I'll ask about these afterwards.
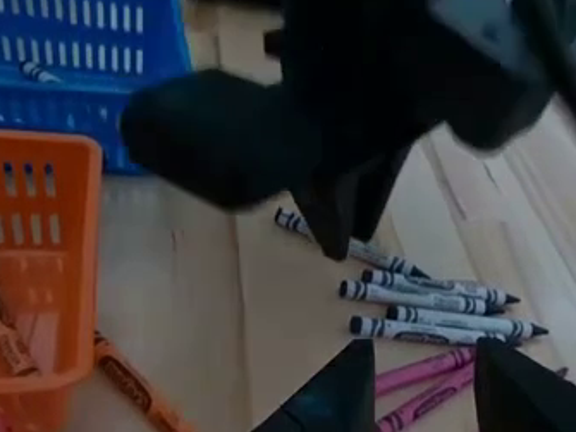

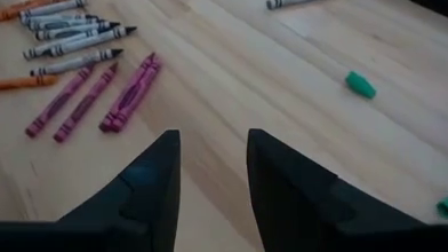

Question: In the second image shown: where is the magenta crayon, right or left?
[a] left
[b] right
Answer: a

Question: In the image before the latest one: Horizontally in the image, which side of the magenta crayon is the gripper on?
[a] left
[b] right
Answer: a

